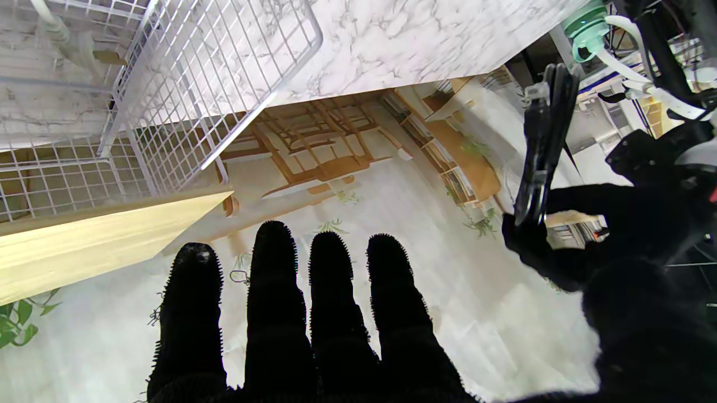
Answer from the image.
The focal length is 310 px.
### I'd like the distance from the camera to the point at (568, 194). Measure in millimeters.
It's roughly 247 millimeters from the lens.

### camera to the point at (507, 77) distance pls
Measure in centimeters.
I'd estimate 130.7 centimeters.

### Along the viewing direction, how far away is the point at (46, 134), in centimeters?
Approximately 36.9 centimeters.

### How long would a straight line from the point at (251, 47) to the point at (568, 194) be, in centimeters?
The distance is about 37.2 centimeters.

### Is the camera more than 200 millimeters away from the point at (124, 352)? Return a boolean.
true

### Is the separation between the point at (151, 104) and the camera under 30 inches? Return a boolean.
true

